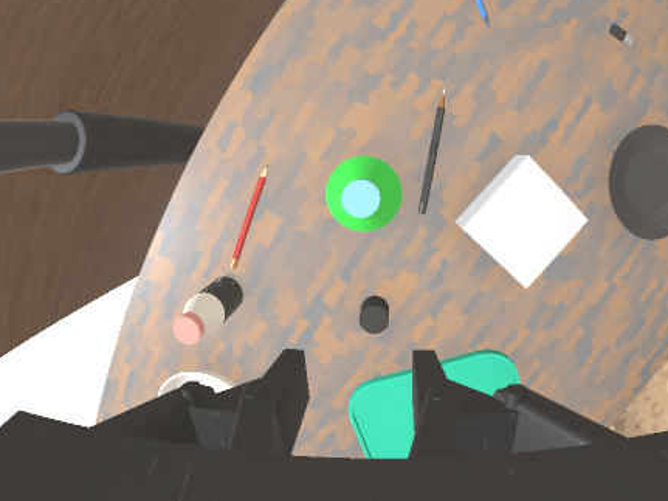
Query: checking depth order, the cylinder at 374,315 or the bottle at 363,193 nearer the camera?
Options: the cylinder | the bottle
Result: the bottle
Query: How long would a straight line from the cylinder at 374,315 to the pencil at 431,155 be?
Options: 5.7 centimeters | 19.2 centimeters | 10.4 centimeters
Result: 19.2 centimeters
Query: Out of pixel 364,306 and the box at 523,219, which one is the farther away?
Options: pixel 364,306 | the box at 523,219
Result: pixel 364,306
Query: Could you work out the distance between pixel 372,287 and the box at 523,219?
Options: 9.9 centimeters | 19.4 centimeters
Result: 19.4 centimeters
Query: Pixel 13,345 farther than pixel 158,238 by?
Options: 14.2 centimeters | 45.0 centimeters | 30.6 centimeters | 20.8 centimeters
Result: 20.8 centimeters
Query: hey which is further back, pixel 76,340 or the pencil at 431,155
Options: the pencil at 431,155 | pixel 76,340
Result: pixel 76,340
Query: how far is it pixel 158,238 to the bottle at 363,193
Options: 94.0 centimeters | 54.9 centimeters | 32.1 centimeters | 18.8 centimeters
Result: 32.1 centimeters
